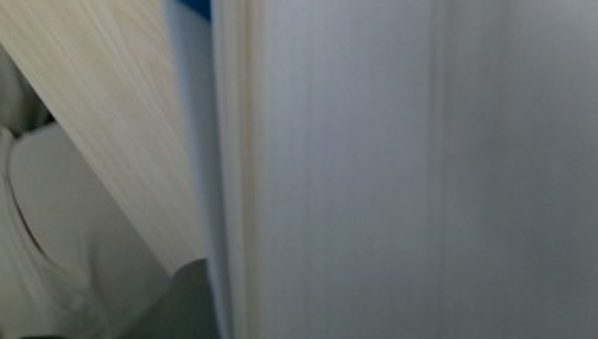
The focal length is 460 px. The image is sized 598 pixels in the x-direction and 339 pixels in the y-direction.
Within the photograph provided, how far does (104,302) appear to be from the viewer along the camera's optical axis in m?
0.385

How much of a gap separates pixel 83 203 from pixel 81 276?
57 millimetres

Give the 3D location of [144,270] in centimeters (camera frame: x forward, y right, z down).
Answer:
(38.2, -12.4, 8.2)

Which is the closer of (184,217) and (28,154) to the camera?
(184,217)

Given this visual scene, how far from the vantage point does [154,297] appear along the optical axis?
39.9 centimetres

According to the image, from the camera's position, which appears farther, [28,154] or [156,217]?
[28,154]

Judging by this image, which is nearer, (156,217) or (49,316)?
(156,217)

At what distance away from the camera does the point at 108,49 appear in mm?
298

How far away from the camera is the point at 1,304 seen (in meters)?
0.369

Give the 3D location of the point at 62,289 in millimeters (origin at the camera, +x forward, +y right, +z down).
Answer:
(372, -183, 94)

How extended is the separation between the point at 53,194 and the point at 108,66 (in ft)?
0.451

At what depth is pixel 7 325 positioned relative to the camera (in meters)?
0.373

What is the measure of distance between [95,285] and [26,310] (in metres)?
0.054

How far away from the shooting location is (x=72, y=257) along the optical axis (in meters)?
0.368

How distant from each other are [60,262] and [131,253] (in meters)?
0.052

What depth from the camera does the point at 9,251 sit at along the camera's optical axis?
370 mm

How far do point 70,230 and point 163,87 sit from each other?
155 millimetres

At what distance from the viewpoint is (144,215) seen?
293 millimetres

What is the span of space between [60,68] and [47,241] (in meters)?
0.143

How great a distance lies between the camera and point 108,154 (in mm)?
298

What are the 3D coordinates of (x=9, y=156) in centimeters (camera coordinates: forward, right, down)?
(40.9, -24.3, -1.1)
